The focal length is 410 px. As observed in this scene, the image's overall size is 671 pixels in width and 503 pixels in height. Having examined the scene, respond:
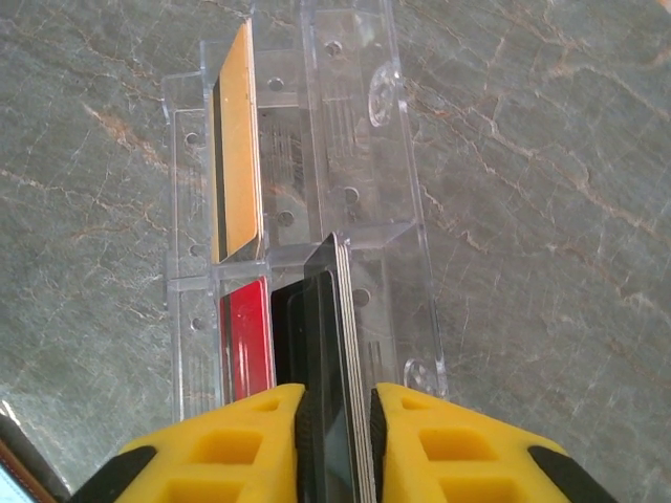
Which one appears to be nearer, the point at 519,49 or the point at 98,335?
the point at 98,335

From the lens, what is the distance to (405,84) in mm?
236

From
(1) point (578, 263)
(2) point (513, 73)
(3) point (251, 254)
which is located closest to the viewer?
(3) point (251, 254)

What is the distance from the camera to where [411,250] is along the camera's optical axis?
216 mm

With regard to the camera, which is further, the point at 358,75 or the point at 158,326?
the point at 358,75

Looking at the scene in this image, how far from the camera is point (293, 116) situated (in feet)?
0.736

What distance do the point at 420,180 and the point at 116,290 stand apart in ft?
0.550

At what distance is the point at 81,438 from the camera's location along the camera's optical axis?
18.9 cm

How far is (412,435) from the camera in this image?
0.067m

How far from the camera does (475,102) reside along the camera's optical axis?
236 mm

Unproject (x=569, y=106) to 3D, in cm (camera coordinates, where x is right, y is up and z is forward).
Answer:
(13.5, 8.3, 23.8)

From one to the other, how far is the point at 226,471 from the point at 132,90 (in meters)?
0.229

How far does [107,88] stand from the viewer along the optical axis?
22.6 cm

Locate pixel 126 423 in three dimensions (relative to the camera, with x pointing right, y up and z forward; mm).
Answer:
(-101, -83, 191)

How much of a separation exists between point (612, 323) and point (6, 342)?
30.5 cm

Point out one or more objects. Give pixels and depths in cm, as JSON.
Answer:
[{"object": "red card", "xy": [247, 335], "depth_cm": 14.6}, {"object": "tan card", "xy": [239, 157], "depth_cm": 15.6}]

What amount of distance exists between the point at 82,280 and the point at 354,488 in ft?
0.570

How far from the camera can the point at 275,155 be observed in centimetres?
21.9
